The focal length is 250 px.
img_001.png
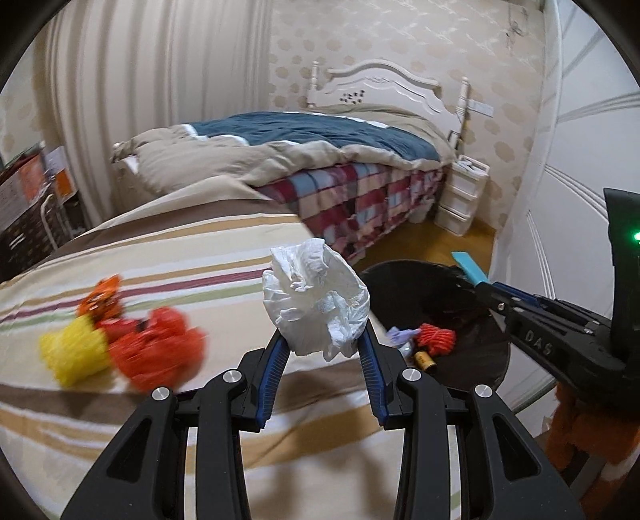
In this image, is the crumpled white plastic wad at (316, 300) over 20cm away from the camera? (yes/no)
no
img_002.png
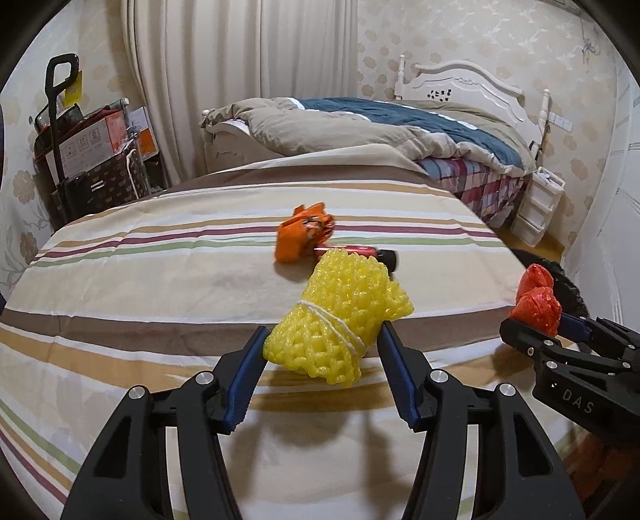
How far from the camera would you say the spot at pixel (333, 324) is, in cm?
10.3
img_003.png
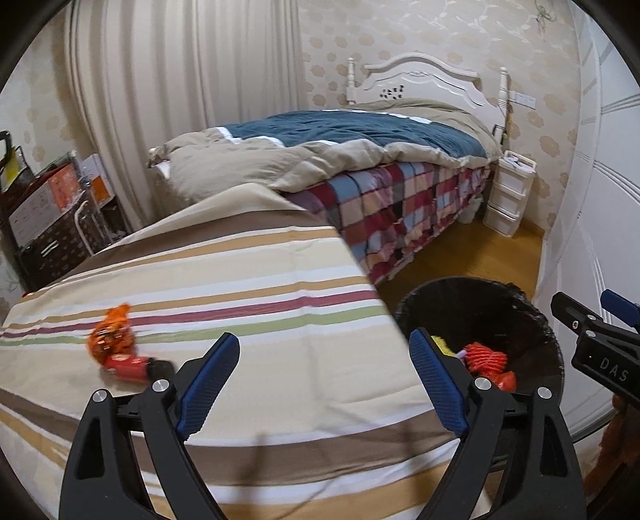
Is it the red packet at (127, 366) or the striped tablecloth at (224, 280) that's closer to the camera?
red packet
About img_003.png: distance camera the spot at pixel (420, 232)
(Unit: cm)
85.5
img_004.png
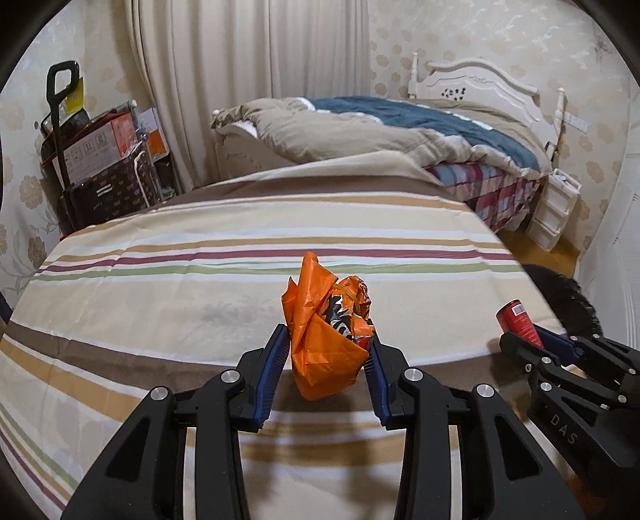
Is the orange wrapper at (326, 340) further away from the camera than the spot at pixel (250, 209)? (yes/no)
no
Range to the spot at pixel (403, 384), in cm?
7.3
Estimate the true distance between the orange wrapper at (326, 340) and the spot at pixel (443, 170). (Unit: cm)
56.5
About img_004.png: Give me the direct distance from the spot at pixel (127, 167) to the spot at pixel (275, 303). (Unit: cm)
100.3
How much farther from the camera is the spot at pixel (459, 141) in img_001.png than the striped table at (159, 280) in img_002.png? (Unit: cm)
140.7
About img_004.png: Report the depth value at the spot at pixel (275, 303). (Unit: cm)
19.6
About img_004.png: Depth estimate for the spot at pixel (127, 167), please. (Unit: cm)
69.7
